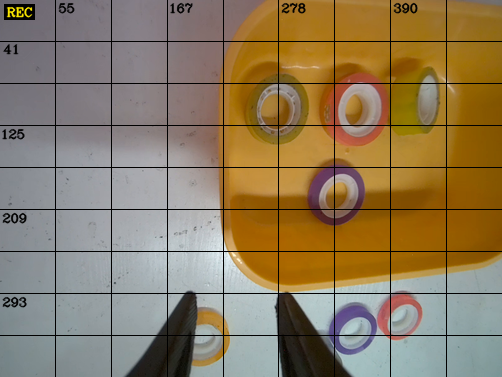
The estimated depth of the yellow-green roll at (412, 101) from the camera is 18.2 cm.
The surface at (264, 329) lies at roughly 22.8 cm from the camera.
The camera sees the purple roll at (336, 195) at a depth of 20.9 cm.
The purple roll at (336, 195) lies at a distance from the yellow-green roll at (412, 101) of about 9.3 cm.
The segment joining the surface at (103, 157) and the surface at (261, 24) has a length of 14.4 cm.
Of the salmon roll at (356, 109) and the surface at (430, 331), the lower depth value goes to the salmon roll at (356, 109).
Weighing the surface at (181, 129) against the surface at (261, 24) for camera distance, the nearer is the surface at (261, 24).
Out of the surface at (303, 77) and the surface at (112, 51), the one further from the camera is the surface at (303, 77).
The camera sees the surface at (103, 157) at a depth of 15.9 cm.
